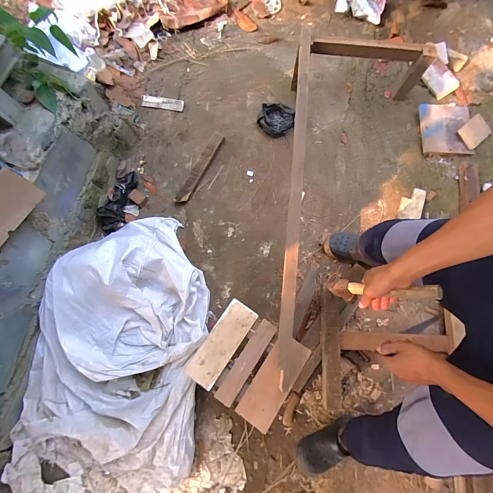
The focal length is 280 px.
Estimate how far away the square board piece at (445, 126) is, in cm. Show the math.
Edge pixels: (418, 118), (469, 118)
Physical span across the view ≈ 25.7 cm
Span in pixels = 469 - 418 = 51 px
Distance = focal length × physical span / span in pixels = 280 × 25.7 / 51 = 141.1 cm
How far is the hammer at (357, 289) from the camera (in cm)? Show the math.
Edge pixels: (326, 288), (442, 295)
Physical span across the view ≈ 24.1 cm
Span in pixels = √((442 - 326)² + (295 - 288)²) = 116 px
Distance = focal length × physical span / span in pixels = 280 × 24.1 / 116 = 58.2 cm
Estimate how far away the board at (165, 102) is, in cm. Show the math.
Edge pixels: (141, 100), (184, 107)
Physical span across the view ≈ 20.9 cm
Span in pixels = √((184 - 141)² + (107 - 100)²) = 44 px
Distance = focal length × physical span / span in pixels = 280 × 20.9 / 44 = 133.0 cm
